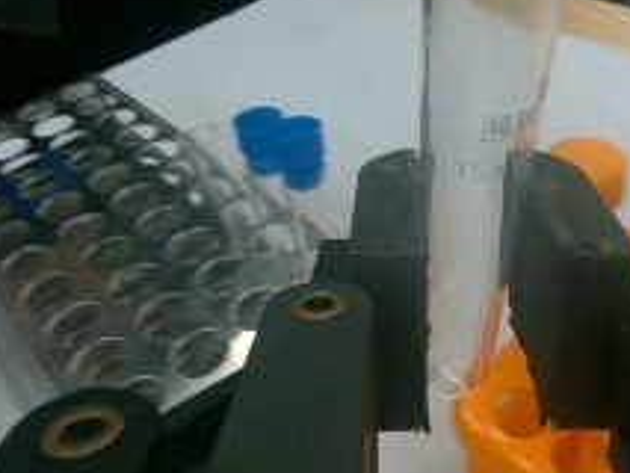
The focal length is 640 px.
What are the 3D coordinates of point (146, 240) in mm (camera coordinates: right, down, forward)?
(-63, 1, 257)

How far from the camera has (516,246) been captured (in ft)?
0.297

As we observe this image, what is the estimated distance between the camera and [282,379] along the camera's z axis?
0.209 ft

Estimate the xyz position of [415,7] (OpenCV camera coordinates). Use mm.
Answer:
(86, -195, 535)

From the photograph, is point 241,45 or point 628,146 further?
point 241,45

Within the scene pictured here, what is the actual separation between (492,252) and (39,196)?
0.252 meters

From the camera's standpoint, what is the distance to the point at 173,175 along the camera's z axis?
0.288m

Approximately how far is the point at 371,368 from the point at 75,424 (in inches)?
1.12

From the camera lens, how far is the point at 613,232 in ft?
0.253

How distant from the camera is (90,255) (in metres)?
0.258

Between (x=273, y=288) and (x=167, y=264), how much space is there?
45 mm

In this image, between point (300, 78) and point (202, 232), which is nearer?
point (202, 232)

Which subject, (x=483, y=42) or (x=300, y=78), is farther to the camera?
(x=300, y=78)

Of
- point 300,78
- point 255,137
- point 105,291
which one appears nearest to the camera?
point 255,137

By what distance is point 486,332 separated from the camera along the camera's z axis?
0.101 m

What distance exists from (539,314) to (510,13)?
4.1 cm

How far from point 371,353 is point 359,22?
50.2cm

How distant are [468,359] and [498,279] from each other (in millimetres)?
18

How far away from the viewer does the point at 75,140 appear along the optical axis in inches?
12.88

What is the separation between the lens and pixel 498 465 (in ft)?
0.618

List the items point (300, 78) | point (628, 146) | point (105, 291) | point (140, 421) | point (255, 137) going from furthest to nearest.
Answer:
1. point (300, 78)
2. point (628, 146)
3. point (105, 291)
4. point (255, 137)
5. point (140, 421)

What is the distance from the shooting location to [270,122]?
20.7cm

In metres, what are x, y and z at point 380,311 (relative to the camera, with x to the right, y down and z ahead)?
(0.008, 0.009, 0.080)
